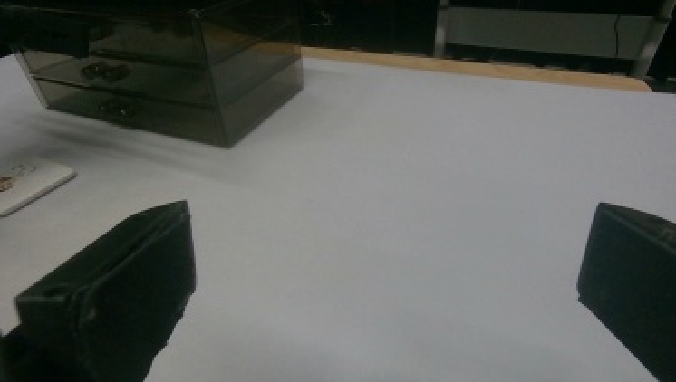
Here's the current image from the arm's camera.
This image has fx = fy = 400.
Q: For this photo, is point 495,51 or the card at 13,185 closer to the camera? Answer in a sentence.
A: Between point 495,51 and the card at 13,185, the one that comes first in depth is the card at 13,185.
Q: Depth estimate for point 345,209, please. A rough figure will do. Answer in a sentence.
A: Along the camera's viewing axis, point 345,209 is 256 millimetres out.
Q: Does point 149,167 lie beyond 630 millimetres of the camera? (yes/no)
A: No
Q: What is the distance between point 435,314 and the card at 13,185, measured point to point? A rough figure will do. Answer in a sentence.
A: Measured in 3D, the distance from point 435,314 to the card at 13,185 is 307 millimetres.
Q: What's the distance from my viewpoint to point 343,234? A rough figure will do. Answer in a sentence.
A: The camera sees point 343,234 at a depth of 238 millimetres.
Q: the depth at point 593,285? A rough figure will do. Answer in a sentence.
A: In camera coordinates, point 593,285 has a depth of 82 millimetres.
